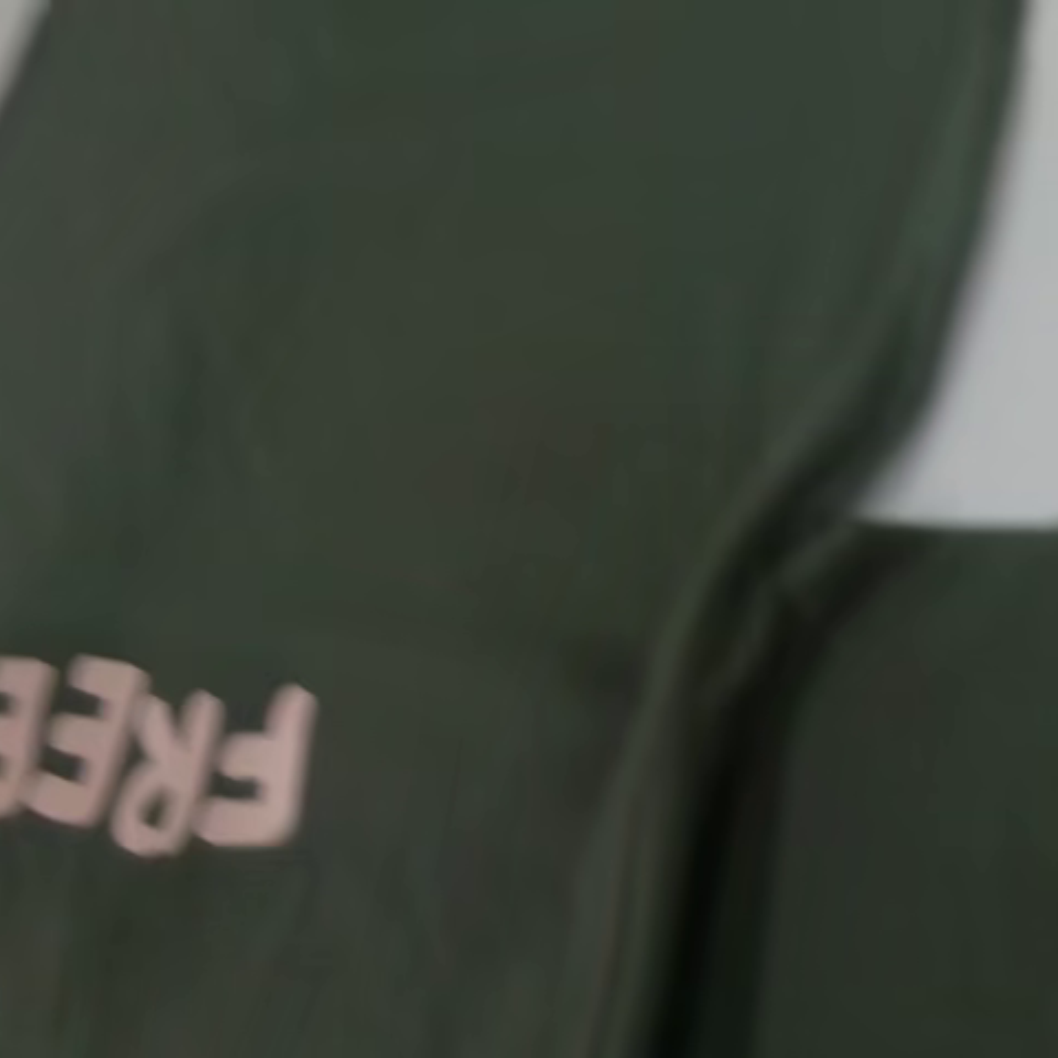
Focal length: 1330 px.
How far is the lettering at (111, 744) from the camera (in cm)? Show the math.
True size ≈ 5.4 cm
Opposite edges: (101, 822), (123, 663)
Apparent size = sqrt((123 - 101)^2 + (822 - 663)^2) = 161 px
Depth = focal length * true size / apparent size = 1330 * 5.4 / 161 = 44.6 cm
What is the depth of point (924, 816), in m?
0.30
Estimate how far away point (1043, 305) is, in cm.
35.2
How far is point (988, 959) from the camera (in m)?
0.28
